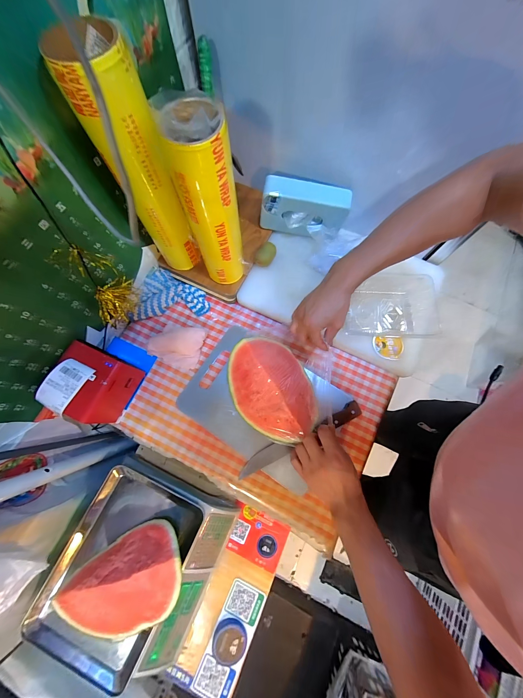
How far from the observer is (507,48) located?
310 mm

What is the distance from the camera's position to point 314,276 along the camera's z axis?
616 millimetres

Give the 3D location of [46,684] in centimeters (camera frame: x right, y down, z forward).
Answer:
(-48.3, 75.5, 55.0)

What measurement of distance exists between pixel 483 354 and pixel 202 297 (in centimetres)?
164.9

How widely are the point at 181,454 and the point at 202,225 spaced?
466mm

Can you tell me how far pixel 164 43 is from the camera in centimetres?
42.3

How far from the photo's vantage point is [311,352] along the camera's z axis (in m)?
0.588

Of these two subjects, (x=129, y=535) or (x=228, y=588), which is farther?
(x=228, y=588)

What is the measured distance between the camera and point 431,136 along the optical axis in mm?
428

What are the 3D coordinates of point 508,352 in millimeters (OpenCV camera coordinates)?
(1386, 20, 1370)

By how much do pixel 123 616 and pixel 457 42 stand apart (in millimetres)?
1033

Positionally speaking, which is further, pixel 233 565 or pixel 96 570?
pixel 233 565

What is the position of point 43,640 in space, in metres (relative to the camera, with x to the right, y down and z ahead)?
(-0.431, 0.577, 0.484)

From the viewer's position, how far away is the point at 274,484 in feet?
1.692

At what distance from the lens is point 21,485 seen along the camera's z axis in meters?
0.440

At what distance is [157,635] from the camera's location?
1.708 ft

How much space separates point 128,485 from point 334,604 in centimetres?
123.1

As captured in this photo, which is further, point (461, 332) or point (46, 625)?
point (461, 332)

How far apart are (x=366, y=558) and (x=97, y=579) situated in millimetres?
468

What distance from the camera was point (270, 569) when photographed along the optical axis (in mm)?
620

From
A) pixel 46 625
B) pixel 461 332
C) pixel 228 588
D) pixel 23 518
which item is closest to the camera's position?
pixel 23 518

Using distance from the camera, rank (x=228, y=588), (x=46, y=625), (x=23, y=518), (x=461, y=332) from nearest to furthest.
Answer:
(x=23, y=518) → (x=46, y=625) → (x=228, y=588) → (x=461, y=332)

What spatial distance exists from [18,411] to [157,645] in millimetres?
571
